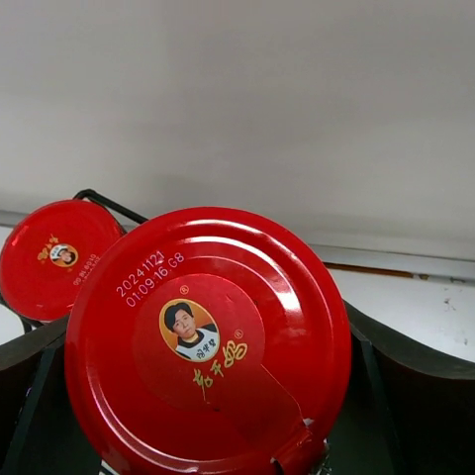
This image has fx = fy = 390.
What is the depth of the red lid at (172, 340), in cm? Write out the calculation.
True size ≈ 6.3 cm
Edge pixels: (66, 340), (349, 340)
Apparent size = 349 - 66 = 283 px
Depth = focal length · true size / apparent size = 390 · 6.3 / 283 = 8.7 cm
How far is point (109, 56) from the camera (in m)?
0.272
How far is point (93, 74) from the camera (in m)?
0.290
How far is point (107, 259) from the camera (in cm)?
9.3
